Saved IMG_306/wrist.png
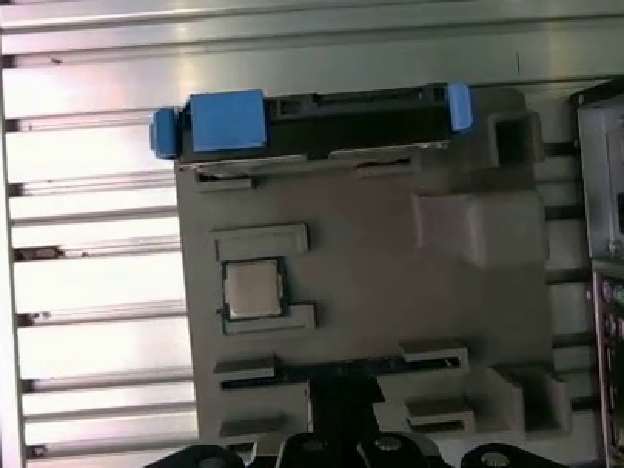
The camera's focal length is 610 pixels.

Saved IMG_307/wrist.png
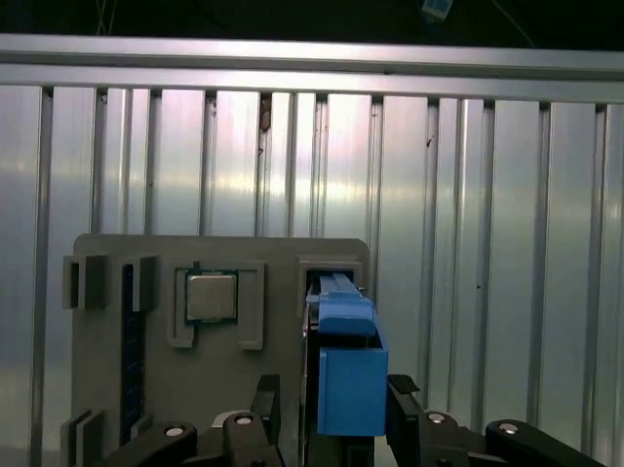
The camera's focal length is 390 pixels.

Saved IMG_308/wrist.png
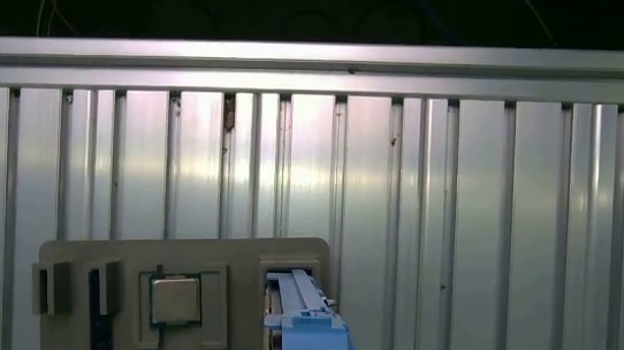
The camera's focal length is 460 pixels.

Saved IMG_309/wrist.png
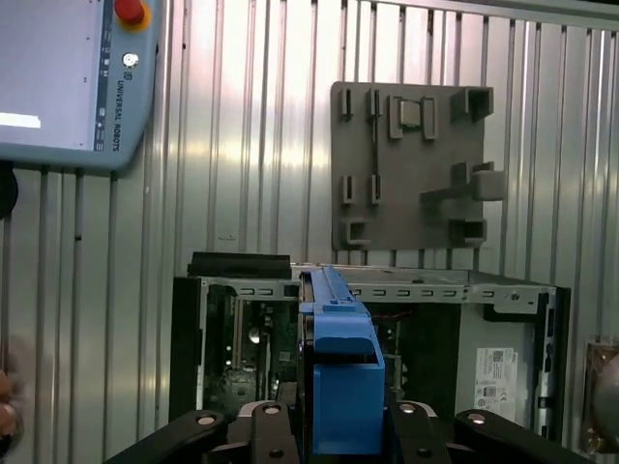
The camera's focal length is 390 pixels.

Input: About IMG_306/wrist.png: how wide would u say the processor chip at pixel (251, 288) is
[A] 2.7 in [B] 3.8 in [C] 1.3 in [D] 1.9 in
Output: [C]
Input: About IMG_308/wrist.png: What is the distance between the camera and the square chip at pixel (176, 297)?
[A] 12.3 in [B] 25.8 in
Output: [A]
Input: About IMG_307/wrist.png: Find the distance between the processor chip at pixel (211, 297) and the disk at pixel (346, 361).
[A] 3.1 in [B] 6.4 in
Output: [B]
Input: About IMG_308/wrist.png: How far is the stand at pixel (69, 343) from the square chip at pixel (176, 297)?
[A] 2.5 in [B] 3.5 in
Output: [B]
